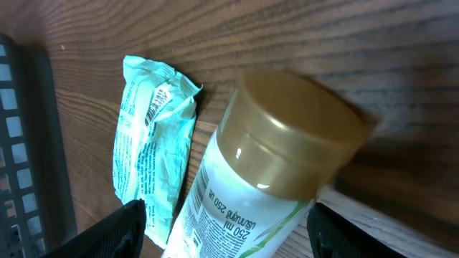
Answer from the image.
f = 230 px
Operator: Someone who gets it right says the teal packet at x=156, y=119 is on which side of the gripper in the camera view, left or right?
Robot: left
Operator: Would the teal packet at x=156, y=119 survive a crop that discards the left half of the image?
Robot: no
